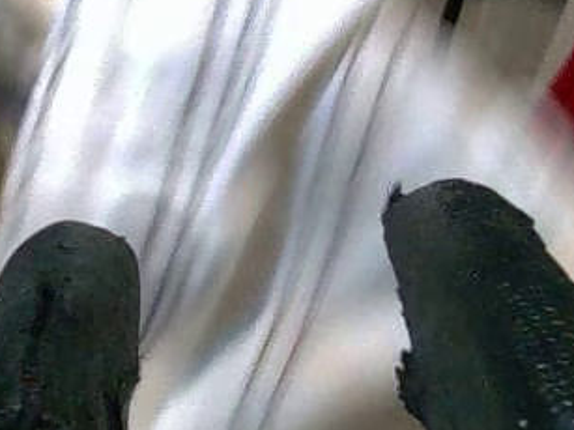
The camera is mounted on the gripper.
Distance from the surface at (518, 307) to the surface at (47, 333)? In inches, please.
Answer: 2 inches
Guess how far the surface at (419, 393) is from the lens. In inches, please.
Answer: 3 inches
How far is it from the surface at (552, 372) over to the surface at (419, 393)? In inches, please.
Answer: 1 inch
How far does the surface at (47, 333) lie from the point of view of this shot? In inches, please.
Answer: 3 inches
